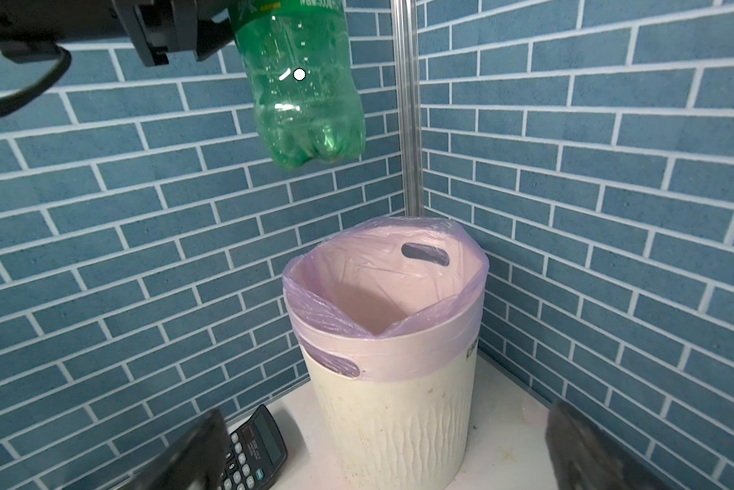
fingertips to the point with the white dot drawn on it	155 millimetres.
